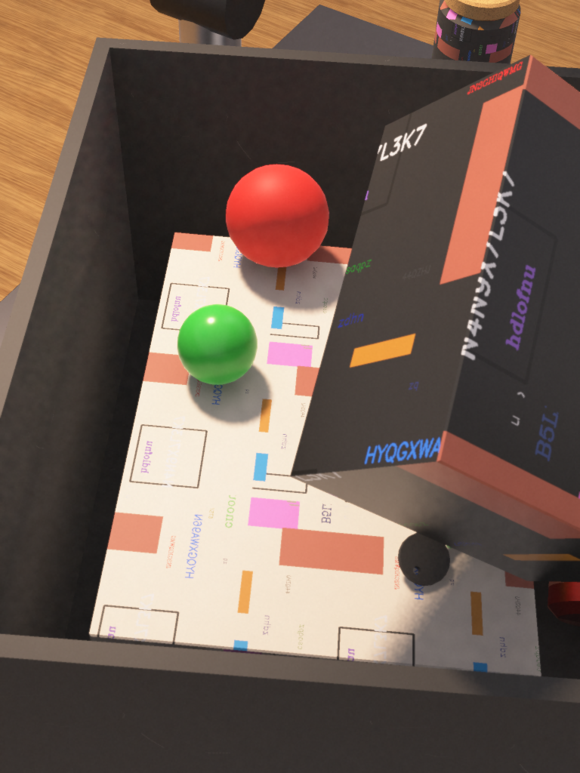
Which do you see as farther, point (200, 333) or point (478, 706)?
point (200, 333)

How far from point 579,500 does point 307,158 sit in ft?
1.20

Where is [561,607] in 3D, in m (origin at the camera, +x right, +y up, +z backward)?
(0.153, -0.124, -0.643)

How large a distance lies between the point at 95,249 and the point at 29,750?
0.30m

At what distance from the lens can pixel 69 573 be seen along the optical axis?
0.67 metres

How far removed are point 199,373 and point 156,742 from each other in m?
0.19

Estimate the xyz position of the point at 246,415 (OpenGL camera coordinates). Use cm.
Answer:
(-2.3, -1.5, -60.3)

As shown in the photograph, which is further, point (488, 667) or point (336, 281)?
point (336, 281)

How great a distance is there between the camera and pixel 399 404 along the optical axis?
0.43 metres

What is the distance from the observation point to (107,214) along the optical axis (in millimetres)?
709

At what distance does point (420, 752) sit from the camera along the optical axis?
0.47 m

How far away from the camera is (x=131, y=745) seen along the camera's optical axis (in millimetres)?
490

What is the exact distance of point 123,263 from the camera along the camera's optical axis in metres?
0.78

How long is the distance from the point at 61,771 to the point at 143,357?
1.149ft

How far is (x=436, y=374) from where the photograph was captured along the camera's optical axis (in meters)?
0.42

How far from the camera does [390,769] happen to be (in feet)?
1.61

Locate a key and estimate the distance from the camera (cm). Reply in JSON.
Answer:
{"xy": [424, 559], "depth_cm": 53.9}

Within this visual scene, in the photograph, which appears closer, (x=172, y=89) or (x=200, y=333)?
(x=200, y=333)
